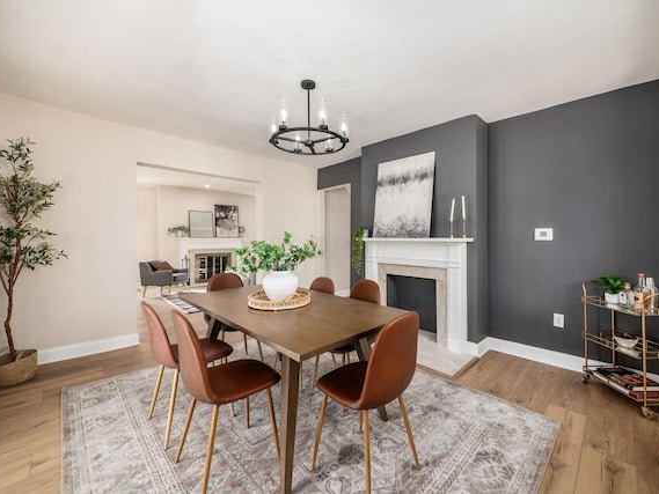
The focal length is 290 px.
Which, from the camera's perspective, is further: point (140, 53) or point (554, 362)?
point (554, 362)

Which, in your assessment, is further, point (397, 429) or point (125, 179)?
point (125, 179)

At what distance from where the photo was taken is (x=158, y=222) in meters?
7.35

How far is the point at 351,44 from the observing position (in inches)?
74.9

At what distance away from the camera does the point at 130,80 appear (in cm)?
241

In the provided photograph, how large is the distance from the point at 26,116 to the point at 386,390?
390cm

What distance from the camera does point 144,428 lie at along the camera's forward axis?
1899mm

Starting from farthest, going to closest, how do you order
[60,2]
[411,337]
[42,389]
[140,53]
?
[42,389] > [140,53] > [60,2] > [411,337]

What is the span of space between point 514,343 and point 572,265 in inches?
37.9

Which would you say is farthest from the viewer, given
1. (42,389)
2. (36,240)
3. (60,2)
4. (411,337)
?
(36,240)

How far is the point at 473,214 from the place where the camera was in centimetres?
300

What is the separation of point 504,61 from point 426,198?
4.80ft

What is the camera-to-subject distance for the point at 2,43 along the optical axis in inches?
78.8

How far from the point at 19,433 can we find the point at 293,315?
6.10ft

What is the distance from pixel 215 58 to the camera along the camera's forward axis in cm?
209

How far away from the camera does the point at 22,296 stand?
2.86 metres

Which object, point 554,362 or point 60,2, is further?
point 554,362

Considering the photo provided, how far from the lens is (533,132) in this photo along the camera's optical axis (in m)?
2.86

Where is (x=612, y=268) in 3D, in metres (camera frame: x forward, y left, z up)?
(2.44, -2.47, -0.19)

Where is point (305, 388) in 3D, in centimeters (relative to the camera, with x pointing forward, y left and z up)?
(239, 19, -115)

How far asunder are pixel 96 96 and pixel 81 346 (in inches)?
96.7

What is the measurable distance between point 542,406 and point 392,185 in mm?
2608

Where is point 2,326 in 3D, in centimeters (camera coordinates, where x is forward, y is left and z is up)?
(277, 295, -72)
